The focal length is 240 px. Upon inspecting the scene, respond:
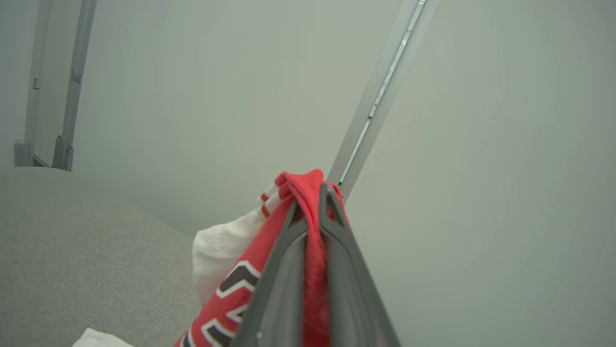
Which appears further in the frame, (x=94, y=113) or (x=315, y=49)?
(x=94, y=113)

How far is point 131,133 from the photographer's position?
803mm

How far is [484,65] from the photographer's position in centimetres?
53.1

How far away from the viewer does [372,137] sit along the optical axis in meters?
0.62

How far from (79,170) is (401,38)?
47.16 inches

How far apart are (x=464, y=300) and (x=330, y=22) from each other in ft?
2.64

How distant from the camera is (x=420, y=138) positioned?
1.944 ft

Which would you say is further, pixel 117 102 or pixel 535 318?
pixel 117 102

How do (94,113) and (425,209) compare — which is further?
(94,113)

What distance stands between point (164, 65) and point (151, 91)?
0.10m

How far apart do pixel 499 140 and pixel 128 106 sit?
1.10 metres

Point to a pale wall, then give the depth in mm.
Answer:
(481, 144), 558 mm

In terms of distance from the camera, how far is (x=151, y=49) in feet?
2.42

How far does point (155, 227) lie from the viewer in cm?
46.0

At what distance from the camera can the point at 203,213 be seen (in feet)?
2.55

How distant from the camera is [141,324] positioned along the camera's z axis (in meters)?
0.28

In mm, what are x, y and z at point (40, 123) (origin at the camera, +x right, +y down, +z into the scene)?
(-933, -172, 784)

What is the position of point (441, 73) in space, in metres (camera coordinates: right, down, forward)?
(0.321, -0.237, 0.558)
